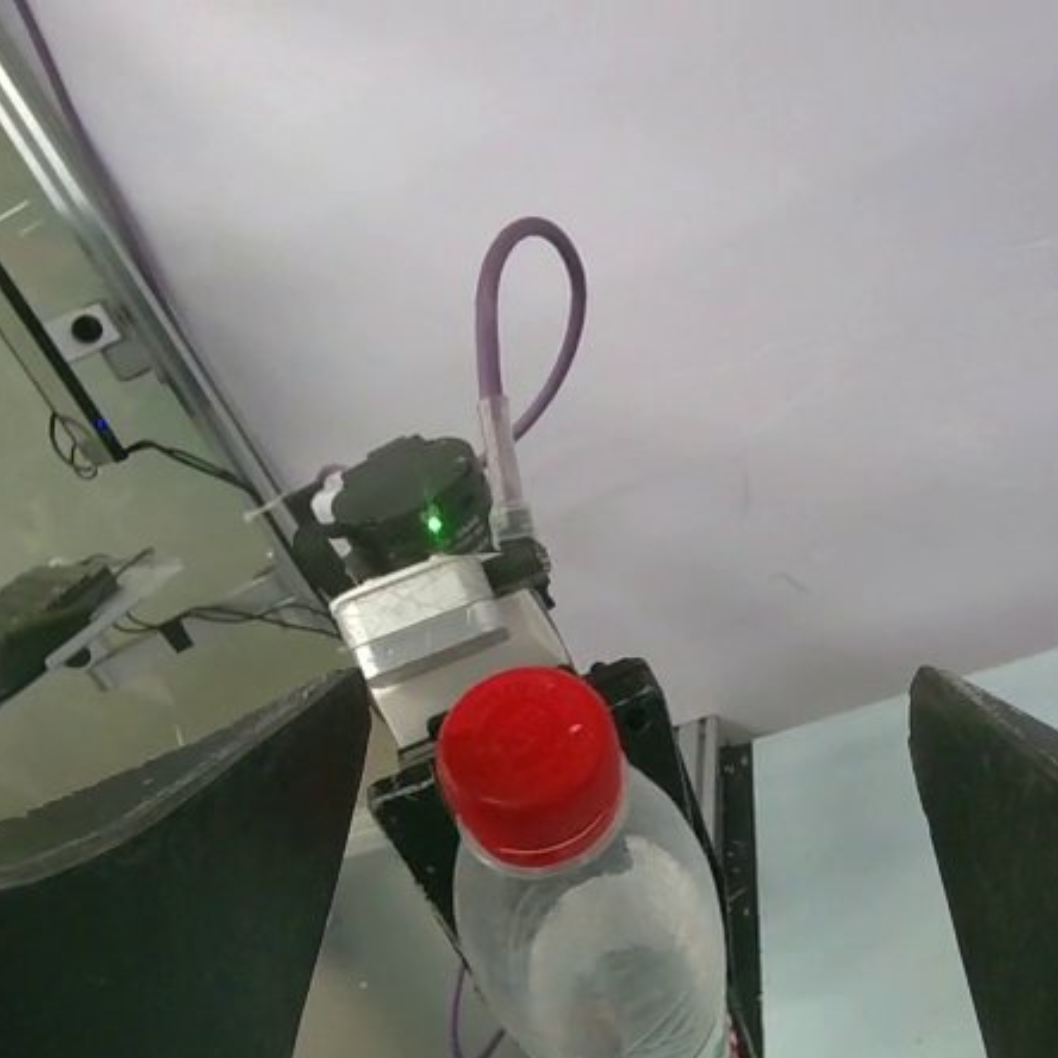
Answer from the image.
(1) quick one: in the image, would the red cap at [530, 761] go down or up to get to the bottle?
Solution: down
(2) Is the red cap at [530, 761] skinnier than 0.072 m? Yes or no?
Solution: yes
